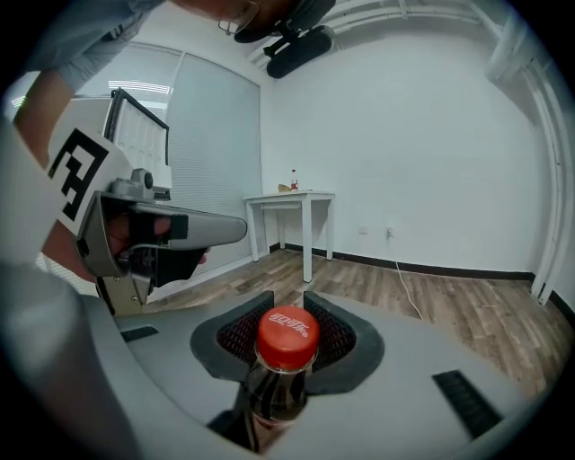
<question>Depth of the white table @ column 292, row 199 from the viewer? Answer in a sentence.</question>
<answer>The range from the camera to the white table @ column 292, row 199 is 40.7 inches.</answer>
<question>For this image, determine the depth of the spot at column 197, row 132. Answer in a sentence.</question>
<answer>The depth of the spot at column 197, row 132 is 38.0 inches.</answer>
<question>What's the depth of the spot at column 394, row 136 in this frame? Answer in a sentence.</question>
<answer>The spot at column 394, row 136 lies at roughly 35.3 inches from the camera.</answer>
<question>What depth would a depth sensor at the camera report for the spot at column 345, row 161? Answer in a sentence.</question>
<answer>The range from the camera to the spot at column 345, row 161 is 48.4 inches.</answer>
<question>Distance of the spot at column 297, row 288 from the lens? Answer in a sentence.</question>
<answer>Measured from the camera, the spot at column 297, row 288 is 39.7 inches away.</answer>
